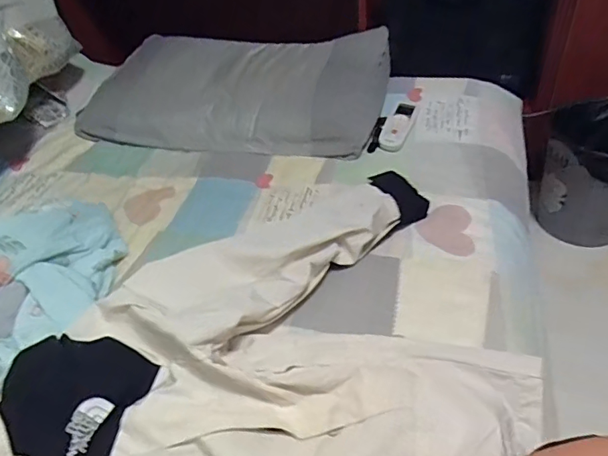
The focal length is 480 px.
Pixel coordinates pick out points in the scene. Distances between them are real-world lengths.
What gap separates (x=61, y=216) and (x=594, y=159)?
1014 mm

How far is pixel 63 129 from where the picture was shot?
119.0 cm

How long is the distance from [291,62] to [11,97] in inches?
23.44

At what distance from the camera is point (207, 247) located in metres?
0.717

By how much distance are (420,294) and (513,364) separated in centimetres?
15.9

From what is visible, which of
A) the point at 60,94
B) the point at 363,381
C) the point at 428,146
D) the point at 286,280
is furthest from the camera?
the point at 60,94

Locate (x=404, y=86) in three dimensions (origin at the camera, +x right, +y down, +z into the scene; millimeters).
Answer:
(237, -333, 1134)

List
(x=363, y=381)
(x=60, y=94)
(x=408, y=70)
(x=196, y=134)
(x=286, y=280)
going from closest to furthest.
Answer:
(x=363, y=381) → (x=286, y=280) → (x=196, y=134) → (x=60, y=94) → (x=408, y=70)

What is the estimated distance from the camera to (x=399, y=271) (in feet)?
2.438

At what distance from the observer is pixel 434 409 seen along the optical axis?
0.536 m

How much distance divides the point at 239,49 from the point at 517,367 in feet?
3.098

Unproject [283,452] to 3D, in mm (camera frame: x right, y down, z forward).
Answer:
(-22, 237, 512)

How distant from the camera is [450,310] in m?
0.673

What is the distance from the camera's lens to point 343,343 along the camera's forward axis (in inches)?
24.14

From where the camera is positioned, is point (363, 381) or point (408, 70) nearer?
point (363, 381)

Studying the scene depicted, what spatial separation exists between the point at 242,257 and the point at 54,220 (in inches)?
12.92

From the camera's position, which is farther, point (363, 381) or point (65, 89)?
point (65, 89)

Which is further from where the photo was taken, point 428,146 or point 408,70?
point 408,70

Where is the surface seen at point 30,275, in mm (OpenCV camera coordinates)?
(-408, 70, 720)

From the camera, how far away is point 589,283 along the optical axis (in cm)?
115.6

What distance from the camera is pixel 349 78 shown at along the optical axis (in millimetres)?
1107

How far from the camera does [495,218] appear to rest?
2.664 ft

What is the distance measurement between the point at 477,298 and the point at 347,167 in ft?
1.222
